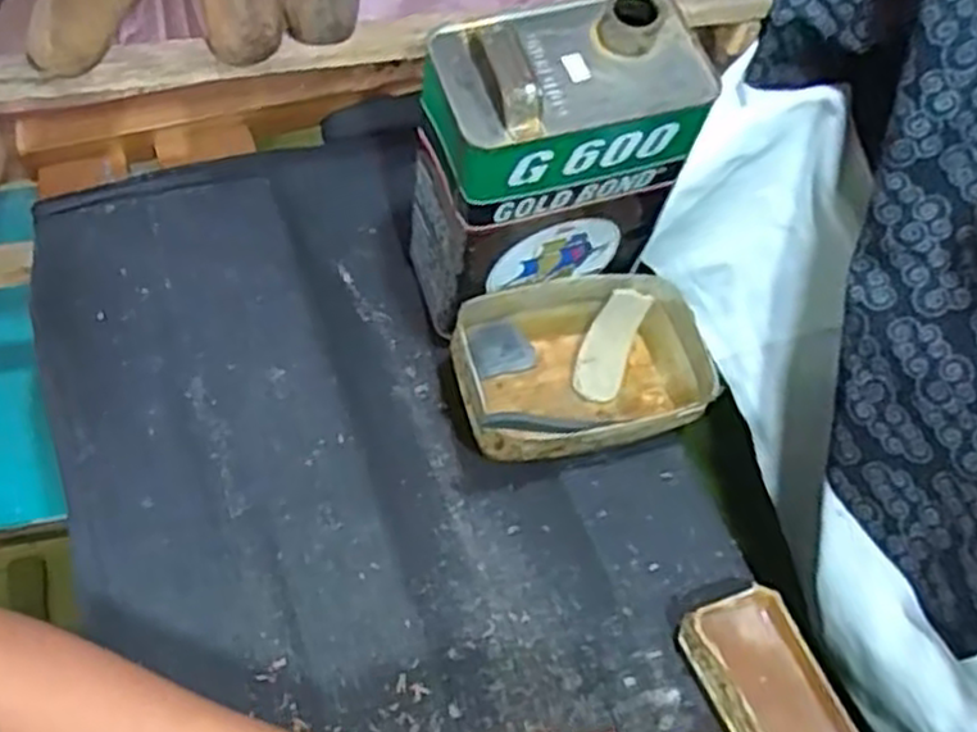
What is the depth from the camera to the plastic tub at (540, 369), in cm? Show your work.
Opposite edges: (457, 390), (703, 341)
Physical size across the view ≈ 19.1 cm
Apparent size = √((703 - 457)² + (390 - 341)²) = 251 px
Focal length ≈ 910 px
Distance = focal length × physical size / apparent size = 910 × 19.1 / 251 = 69.2 cm
